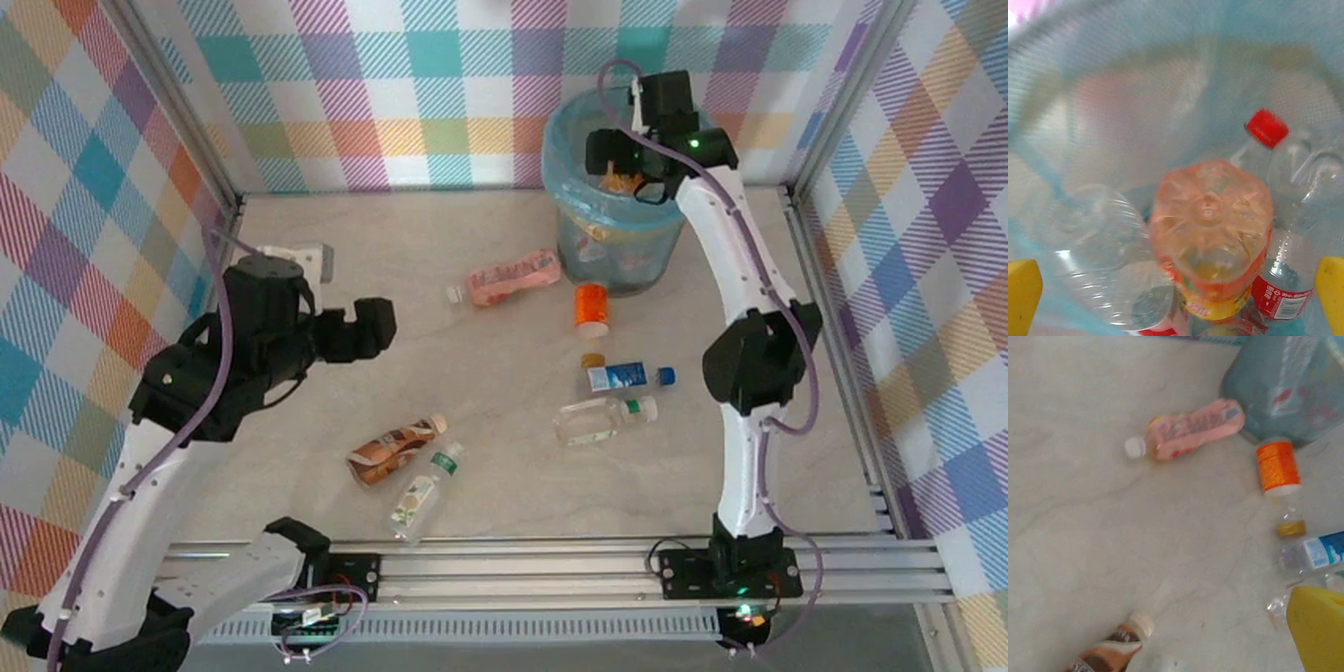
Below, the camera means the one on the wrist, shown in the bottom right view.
Jaw opening for the pink bottle at (1193, 430)? 0.058 m.
